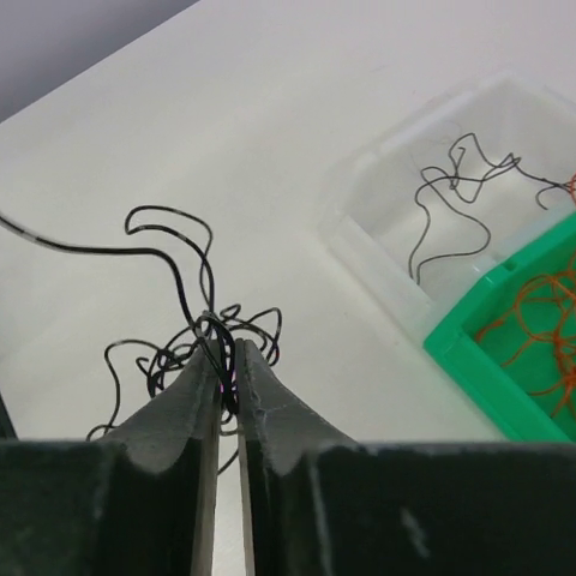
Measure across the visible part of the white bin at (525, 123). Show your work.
True span ≈ 18.6 cm
Edges: (354, 274), (568, 101)
Span in the image = sqrt((568 - 354)^2 + (274 - 101)^2) = 275 px
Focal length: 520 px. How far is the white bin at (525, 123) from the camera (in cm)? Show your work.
Distance from the camera = focal length * true span / span in the image = 520 * 18.6 / 275 = 35.2 cm
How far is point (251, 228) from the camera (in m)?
0.457
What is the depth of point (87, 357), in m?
0.432
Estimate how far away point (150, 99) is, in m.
0.563
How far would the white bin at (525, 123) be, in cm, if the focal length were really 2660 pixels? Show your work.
Distance from the camera = focal length * true span / span in the image = 2660 * 18.6 / 275 = 179.9 cm
